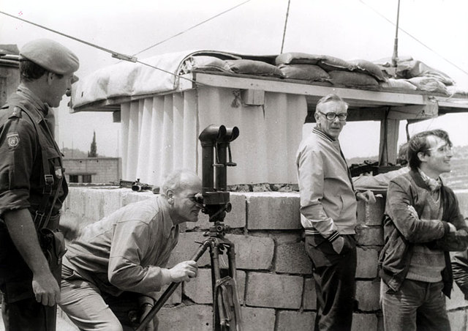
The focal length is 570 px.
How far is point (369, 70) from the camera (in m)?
6.125
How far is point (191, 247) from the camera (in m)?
4.496
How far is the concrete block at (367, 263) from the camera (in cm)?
491.4
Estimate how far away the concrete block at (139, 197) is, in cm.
484.4
